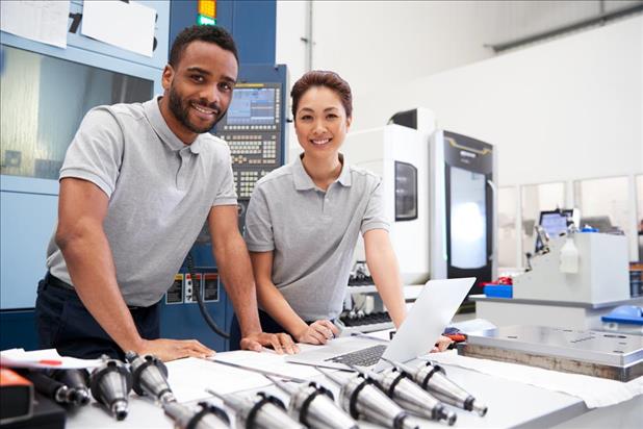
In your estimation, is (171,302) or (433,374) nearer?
(433,374)

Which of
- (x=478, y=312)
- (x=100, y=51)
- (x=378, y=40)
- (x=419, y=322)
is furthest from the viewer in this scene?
(x=378, y=40)

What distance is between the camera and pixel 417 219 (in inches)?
122

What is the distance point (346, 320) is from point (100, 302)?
4.66 feet

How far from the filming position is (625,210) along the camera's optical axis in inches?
177

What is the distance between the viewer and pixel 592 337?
1227 millimetres

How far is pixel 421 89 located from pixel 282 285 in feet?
16.1

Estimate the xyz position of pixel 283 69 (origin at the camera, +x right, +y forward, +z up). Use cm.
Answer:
(-16, 215, 59)

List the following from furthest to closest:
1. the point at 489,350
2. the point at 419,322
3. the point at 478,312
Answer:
the point at 478,312 > the point at 489,350 > the point at 419,322

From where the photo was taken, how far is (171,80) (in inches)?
56.1

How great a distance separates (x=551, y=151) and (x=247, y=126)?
12.4 feet

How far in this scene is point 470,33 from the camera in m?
6.89

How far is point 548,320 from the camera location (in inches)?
97.7

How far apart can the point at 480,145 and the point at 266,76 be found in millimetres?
1839

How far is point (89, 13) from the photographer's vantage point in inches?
72.7

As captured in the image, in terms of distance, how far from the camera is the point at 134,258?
4.51 feet

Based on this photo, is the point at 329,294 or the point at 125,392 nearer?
the point at 125,392

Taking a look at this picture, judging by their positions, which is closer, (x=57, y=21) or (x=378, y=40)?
(x=57, y=21)

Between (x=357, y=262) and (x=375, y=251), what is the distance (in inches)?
41.5

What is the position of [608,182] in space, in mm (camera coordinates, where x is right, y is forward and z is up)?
(2508, 4605, 278)

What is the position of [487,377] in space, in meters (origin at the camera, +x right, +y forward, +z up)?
(0.32, 1.00, -0.31)

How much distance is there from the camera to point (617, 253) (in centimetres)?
251

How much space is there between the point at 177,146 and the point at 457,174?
2.22 metres
